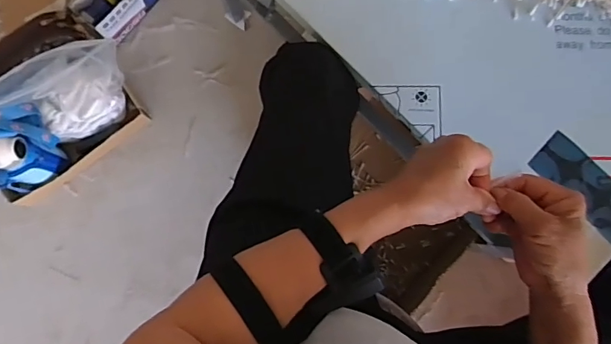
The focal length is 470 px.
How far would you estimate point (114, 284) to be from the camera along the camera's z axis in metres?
0.990

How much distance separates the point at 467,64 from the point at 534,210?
0.429m

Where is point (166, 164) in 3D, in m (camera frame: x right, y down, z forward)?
(-0.298, -0.016, 1.021)

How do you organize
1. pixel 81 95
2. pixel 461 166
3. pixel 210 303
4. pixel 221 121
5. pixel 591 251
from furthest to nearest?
pixel 221 121, pixel 81 95, pixel 591 251, pixel 461 166, pixel 210 303

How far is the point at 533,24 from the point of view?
579 millimetres

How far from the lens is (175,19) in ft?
3.579

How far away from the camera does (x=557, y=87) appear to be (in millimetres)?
643

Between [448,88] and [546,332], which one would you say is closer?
[546,332]

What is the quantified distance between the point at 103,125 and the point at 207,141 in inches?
8.36

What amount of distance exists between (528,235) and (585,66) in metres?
0.312

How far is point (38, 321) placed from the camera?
989 millimetres

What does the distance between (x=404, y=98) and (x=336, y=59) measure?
98mm

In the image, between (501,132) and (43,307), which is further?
(43,307)

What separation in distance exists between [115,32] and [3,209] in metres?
0.451

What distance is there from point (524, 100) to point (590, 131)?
12.7cm

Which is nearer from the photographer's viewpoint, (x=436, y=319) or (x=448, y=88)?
(x=448, y=88)

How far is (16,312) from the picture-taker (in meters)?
1.002

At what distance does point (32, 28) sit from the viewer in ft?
2.941

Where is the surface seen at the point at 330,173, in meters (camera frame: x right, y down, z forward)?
(0.030, 0.002, 0.553)

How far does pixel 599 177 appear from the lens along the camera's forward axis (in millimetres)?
552

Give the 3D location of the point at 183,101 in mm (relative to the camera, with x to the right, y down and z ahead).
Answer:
(-271, -156, 1047)

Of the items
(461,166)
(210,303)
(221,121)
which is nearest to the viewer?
(210,303)

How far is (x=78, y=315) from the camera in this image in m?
0.982
